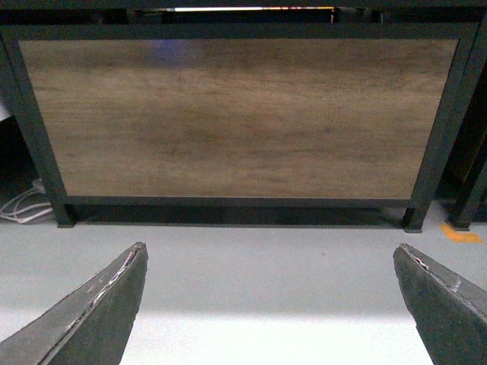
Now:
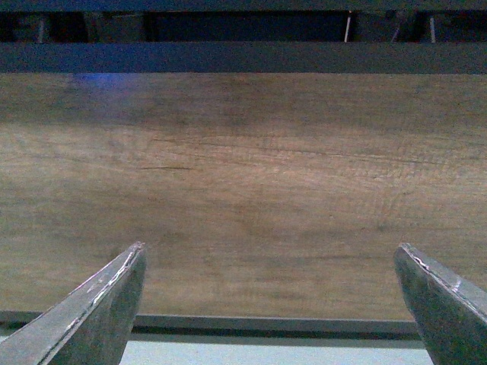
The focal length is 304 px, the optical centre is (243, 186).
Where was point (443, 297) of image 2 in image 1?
on the gripper
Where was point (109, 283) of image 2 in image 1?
on the gripper
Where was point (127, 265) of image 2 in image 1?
on the gripper
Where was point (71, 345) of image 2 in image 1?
on the gripper
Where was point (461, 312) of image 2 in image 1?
on the gripper
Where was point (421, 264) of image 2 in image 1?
on the gripper
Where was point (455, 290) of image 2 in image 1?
on the gripper
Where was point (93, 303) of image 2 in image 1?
on the gripper
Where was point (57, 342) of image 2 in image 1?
on the gripper
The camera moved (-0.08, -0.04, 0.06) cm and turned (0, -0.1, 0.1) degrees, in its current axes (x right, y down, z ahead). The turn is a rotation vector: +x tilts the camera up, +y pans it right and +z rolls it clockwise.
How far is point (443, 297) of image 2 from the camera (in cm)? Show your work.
Same point in image 1: it moves with the camera, so can't triangulate
Depth by eye ≈ 7.9 cm
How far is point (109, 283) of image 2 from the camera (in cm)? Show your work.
Same point in image 1: it moves with the camera, so can't triangulate
Depth by eye ≈ 7.8 cm
